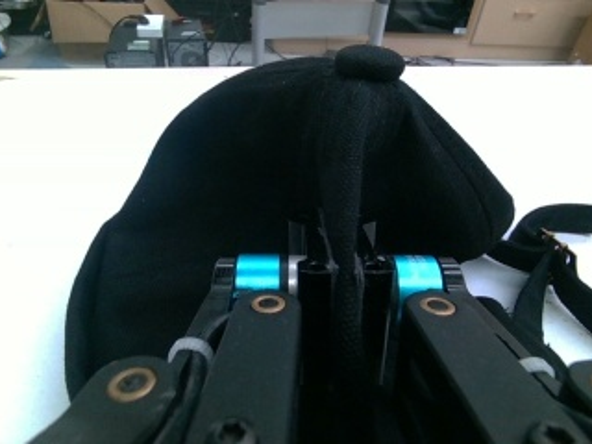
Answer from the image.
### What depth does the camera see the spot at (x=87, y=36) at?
213.9 centimeters

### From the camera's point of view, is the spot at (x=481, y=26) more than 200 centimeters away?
yes

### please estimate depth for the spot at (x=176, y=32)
156.6 centimeters

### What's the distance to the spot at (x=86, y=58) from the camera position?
219.7 centimeters

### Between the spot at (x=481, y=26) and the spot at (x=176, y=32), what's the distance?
206.7 centimeters

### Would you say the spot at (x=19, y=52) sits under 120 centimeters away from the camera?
no

